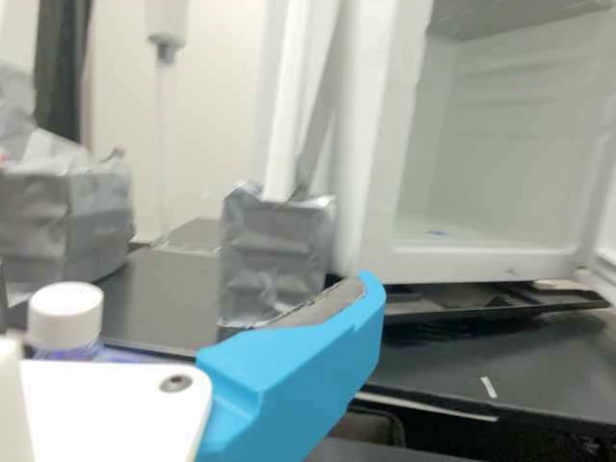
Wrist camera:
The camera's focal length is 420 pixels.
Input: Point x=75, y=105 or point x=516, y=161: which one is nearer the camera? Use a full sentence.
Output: Point x=75, y=105 and point x=516, y=161 differ in depth, and the closer of them is point x=516, y=161.
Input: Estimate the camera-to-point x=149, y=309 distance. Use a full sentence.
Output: Point x=149, y=309 is at a depth of 38.5 cm.
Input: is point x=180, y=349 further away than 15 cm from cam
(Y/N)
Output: Y
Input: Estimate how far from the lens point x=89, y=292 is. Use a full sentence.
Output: Seen from the camera, point x=89, y=292 lies at a depth of 28.0 cm.
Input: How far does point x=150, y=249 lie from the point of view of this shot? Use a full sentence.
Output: The distance from the camera to point x=150, y=249 is 57.0 cm.
